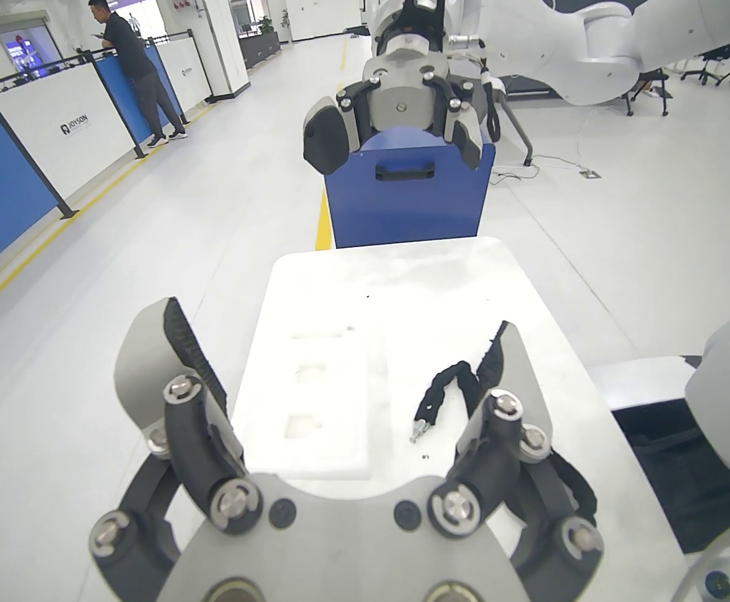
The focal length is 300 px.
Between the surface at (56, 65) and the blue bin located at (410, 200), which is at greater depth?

The surface at (56, 65)

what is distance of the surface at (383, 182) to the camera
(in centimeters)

Around 74.1 cm

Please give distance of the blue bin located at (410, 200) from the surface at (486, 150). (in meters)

Around 0.202 m

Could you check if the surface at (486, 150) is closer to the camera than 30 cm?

Nope

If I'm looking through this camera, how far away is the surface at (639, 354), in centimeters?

Around 119.2 cm

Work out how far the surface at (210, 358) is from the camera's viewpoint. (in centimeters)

Around 128.4 cm

